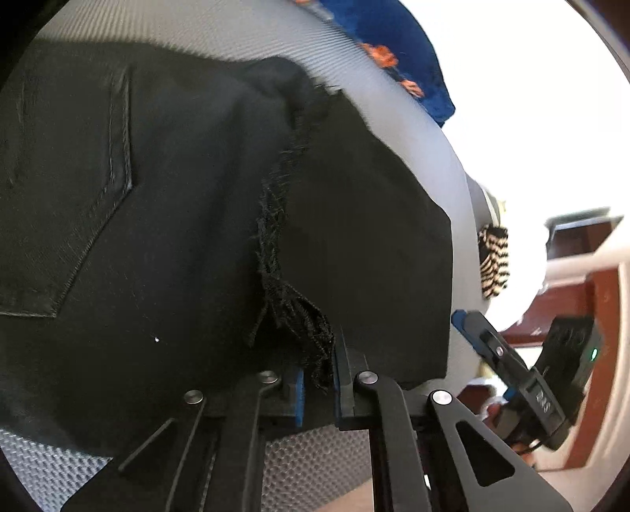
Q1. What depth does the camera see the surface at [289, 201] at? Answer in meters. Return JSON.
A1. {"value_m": 0.140}

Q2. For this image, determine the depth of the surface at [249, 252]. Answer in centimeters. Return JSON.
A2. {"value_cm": 12.0}

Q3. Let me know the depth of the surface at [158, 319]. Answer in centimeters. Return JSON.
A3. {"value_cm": 8.9}

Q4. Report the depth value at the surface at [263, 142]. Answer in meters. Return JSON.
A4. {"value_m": 0.130}

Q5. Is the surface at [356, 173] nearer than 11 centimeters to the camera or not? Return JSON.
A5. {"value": false}

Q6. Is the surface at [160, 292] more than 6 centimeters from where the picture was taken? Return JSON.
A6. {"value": true}

